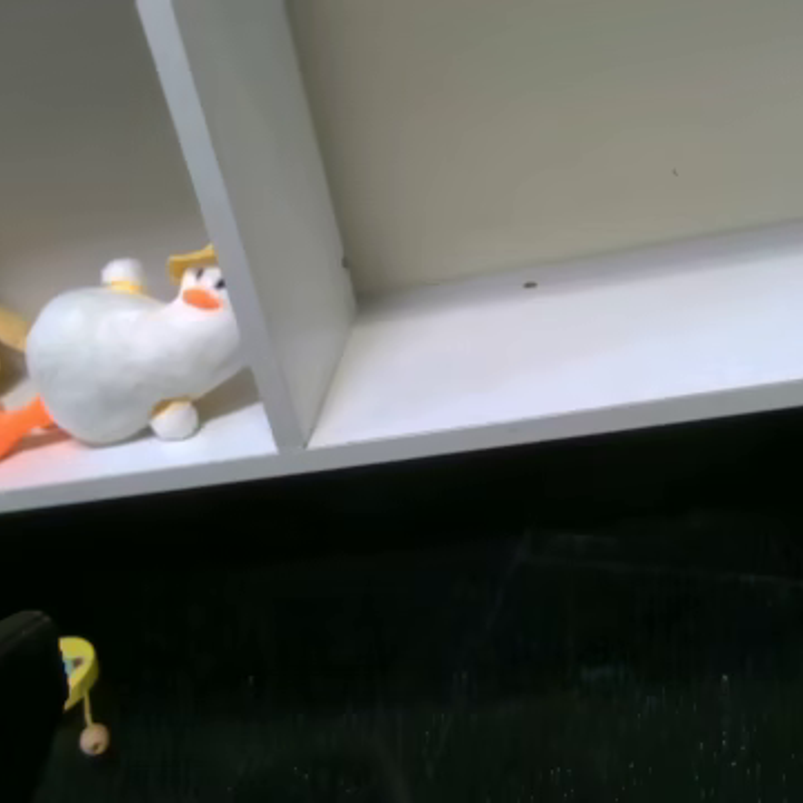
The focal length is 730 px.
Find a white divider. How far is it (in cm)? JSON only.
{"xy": [228, 70], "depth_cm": 29.6}
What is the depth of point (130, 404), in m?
0.351
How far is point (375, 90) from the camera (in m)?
0.439
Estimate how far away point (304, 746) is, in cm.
29.6
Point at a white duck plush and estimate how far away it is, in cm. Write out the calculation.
Pixel: (134, 355)
Edge pixels: (80, 290), (102, 442)
Span in the image = sqrt((102 - 80)**2 + (442 - 290)**2) = 154 px
Actual span ~ 7.5 cm
Depth = focal length * actual span / span in the image = 730 * 7.5 / 154 = 35.6 cm
